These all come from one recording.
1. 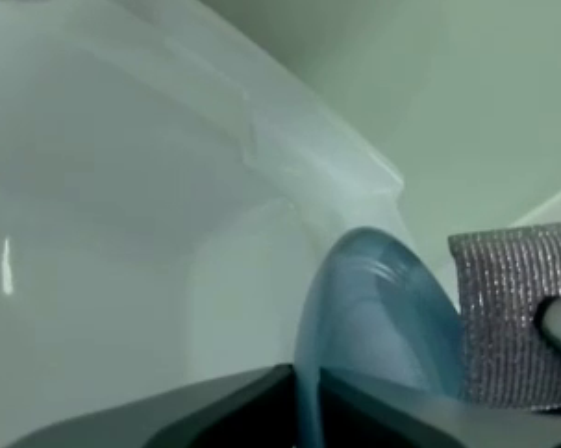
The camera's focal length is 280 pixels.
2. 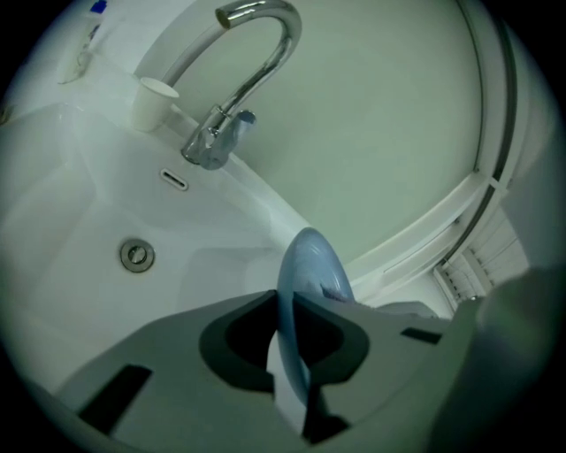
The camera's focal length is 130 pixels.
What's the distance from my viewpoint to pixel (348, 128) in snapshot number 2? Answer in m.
0.378 meters, roughly.
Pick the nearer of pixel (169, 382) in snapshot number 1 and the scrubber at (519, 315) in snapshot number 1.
The scrubber at (519, 315) in snapshot number 1 is nearer.
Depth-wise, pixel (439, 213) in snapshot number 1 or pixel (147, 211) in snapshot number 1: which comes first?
Pixel (147, 211) in snapshot number 1, I think.
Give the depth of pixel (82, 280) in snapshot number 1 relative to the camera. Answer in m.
0.196 meters or so.
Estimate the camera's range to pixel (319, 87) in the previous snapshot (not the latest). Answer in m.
Maybe 0.435 meters.
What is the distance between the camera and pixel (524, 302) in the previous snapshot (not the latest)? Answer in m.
Looks like 0.128 meters.
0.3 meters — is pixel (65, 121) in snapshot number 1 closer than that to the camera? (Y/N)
Y
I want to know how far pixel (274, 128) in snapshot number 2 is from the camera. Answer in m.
The camera is 0.364 meters from pixel (274, 128) in snapshot number 2.
